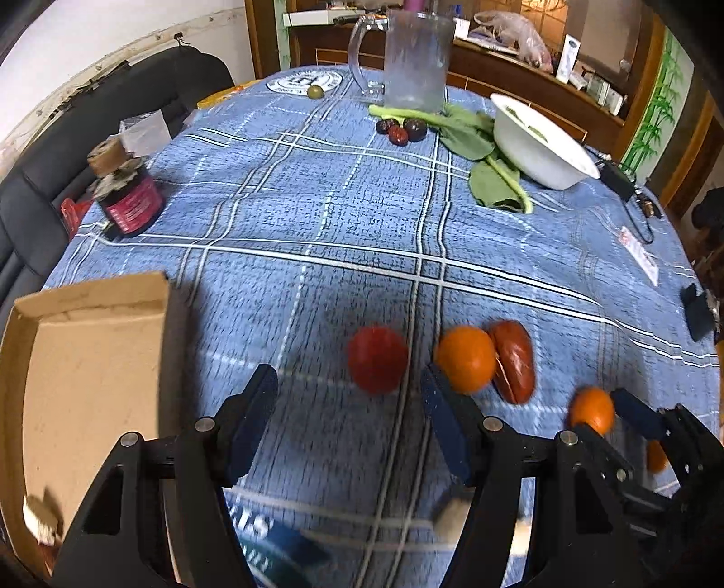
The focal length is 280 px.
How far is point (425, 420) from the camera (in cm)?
13.0
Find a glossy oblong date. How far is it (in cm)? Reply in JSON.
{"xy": [513, 362], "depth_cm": 12.0}
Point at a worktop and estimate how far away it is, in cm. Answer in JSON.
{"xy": [362, 217], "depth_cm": 19.5}
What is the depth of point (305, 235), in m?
0.19
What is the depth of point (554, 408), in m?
0.13
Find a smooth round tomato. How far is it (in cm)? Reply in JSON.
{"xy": [378, 359], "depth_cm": 12.3}
